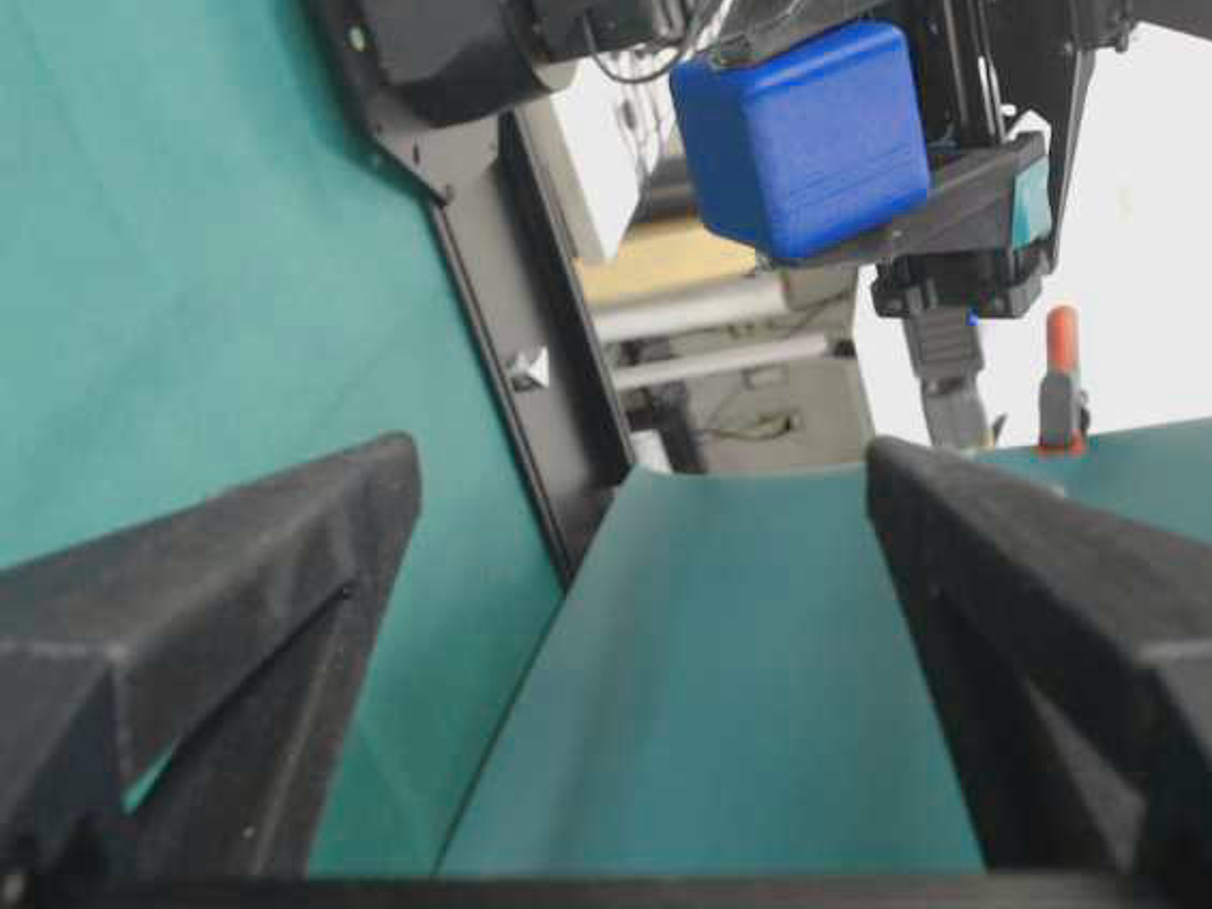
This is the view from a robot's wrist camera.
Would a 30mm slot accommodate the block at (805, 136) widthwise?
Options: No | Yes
No
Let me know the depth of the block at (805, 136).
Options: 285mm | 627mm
285mm
